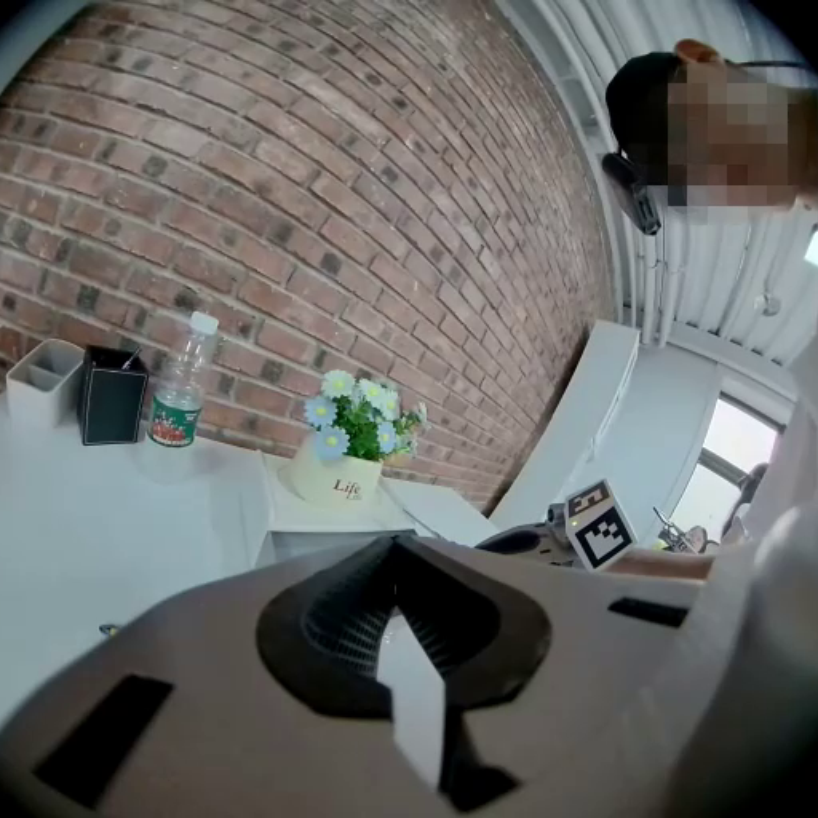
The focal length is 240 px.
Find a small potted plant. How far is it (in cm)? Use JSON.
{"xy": [360, 424], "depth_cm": 28.7}
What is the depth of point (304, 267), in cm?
39.1
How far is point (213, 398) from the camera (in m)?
0.399
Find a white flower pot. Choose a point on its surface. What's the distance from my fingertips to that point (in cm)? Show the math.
Where the fingertips would meet: pixel (402, 525), depth ≈ 11.0 cm
White flower pot: pixel (345, 481), depth ≈ 30.0 cm
Ahead = object depth - fingertip depth = 30.0 - 11.0 = 19.0 cm
Right of the fingertips ≈ -6.0 cm
Down from the fingertips ≈ 3.2 cm
Distance = √(ahead² + right² + down²) = √(19.0² + (-6.0)² + 3.2²) = 20.2 cm
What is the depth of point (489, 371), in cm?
80.6
